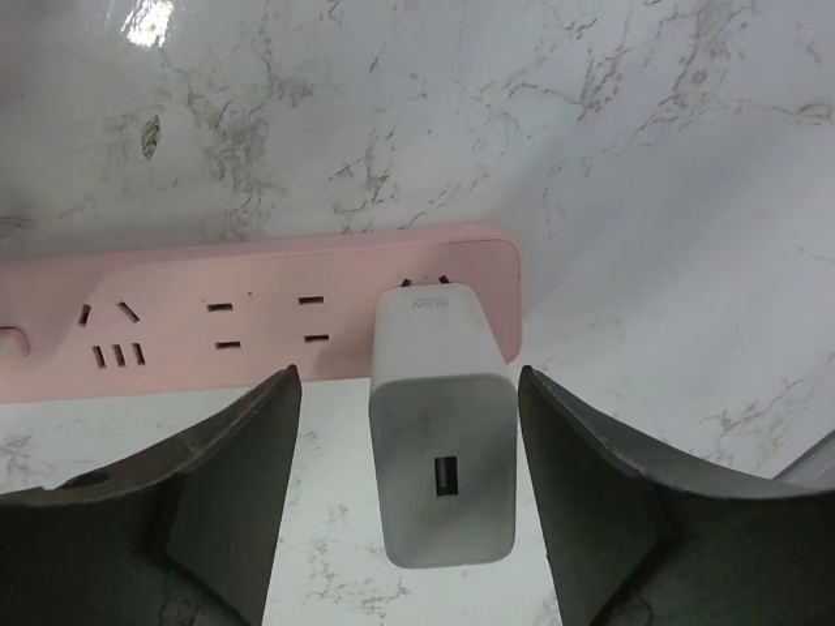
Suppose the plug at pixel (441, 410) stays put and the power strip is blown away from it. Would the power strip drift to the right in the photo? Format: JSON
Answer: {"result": "no"}
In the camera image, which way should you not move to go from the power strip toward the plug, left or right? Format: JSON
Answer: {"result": "left"}
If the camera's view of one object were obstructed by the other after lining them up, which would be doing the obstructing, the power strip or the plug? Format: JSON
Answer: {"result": "the plug"}
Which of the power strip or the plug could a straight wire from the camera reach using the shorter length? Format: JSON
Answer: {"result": "the plug"}
